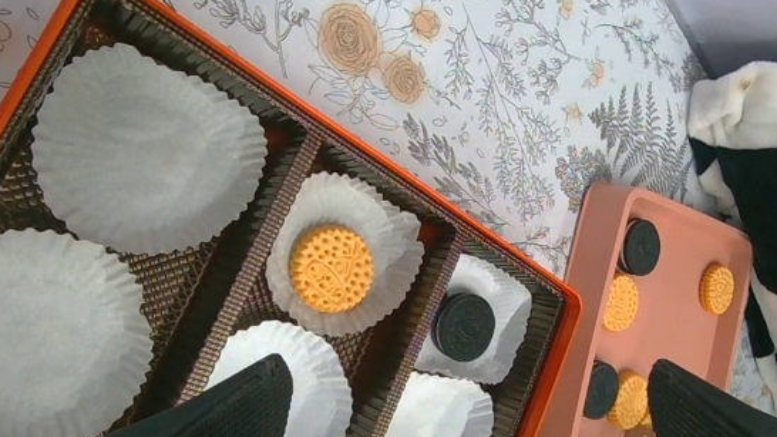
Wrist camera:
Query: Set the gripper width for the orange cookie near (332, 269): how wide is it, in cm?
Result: 4.8 cm
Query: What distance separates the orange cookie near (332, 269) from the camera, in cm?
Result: 33.6 cm
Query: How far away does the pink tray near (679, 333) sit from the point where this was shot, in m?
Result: 0.573 m
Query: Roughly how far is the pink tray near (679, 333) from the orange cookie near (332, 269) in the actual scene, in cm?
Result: 36.2 cm
